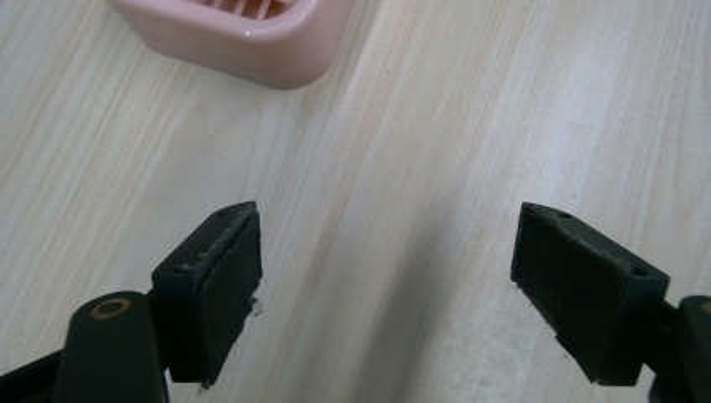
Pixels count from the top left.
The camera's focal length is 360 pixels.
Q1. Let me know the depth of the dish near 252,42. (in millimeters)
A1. Approx. 115 millimeters

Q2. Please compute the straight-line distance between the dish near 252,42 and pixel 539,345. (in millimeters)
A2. Approx. 143 millimeters

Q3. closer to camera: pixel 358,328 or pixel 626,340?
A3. Pixel 626,340

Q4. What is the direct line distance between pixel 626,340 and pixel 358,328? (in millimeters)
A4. Approx. 84 millimeters

